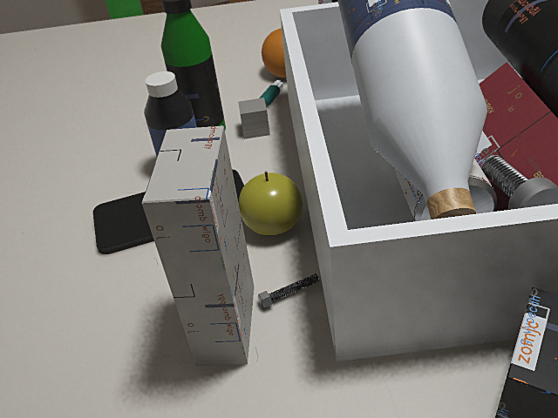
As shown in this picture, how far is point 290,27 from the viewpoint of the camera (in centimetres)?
60.5

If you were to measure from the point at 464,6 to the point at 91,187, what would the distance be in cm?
47.5

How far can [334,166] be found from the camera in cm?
60.1

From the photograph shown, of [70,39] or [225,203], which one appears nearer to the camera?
[225,203]

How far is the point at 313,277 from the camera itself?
0.473 meters

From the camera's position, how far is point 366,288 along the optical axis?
368mm

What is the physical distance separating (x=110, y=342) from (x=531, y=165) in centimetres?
37.5

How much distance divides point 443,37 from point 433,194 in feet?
0.388

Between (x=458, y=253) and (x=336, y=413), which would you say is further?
(x=336, y=413)

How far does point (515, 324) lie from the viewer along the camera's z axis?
1.331 feet

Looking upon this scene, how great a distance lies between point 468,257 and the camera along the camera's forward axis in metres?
0.357

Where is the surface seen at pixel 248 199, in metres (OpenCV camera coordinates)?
(-0.027, -0.008, 0.502)

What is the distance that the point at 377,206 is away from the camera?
0.544 meters

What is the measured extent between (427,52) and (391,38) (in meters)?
0.031

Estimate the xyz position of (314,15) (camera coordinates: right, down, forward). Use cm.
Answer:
(4.1, -22.3, 64.2)

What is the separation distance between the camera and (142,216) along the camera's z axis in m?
0.560

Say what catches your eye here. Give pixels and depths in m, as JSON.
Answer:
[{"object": "block", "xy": [254, 117], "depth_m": 0.649}, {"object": "plug", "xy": [272, 92], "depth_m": 0.721}]

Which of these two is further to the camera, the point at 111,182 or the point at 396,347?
the point at 111,182
